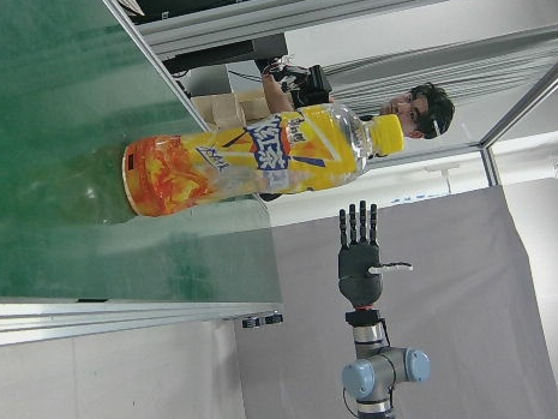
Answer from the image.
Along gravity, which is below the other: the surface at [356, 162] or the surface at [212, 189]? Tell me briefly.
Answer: It's the surface at [212, 189].
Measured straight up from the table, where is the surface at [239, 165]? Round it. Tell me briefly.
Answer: Its height is 9cm.
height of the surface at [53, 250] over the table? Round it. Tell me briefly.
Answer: Its height is 0cm.
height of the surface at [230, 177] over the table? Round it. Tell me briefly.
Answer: It's 8cm up.
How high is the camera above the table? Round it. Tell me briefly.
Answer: The camera is at 14cm.
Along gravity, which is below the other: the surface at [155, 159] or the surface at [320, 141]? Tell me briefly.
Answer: The surface at [155, 159] is lower.
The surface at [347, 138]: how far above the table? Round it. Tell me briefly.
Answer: Its height is 18cm.
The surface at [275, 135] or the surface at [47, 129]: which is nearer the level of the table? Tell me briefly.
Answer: It's the surface at [47, 129].
